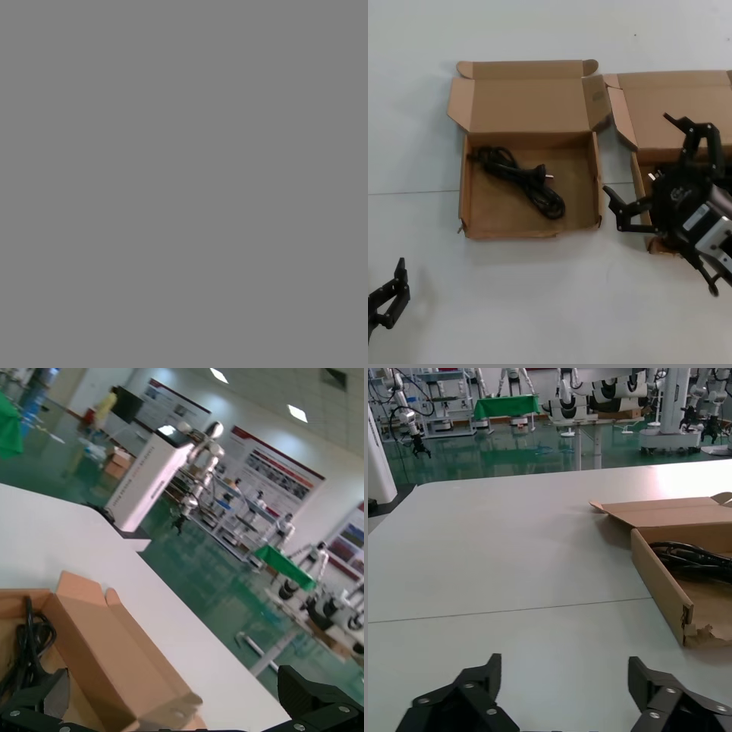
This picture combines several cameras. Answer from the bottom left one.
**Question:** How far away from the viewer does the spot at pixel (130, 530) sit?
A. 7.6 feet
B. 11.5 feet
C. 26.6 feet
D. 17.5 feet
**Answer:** A.

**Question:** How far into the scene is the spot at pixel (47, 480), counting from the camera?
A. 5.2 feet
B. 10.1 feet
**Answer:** B.

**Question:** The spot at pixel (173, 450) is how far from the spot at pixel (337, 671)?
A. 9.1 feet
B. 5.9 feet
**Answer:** A.

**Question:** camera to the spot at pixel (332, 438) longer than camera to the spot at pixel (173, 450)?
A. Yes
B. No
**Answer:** A.

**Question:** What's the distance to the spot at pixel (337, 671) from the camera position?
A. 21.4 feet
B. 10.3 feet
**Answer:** B.

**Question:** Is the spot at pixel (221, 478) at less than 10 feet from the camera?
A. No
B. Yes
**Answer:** A.

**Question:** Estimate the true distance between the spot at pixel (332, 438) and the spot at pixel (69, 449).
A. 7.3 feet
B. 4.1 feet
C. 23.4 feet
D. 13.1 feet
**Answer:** D.

